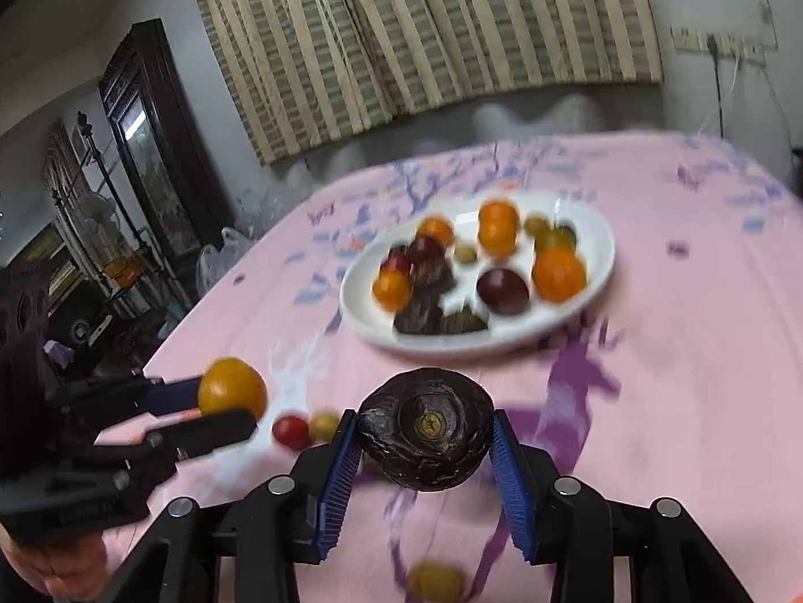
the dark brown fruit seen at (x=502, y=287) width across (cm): 3.9
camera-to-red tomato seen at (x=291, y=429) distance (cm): 23.4
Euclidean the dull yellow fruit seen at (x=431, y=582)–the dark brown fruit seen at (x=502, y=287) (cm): 19.6
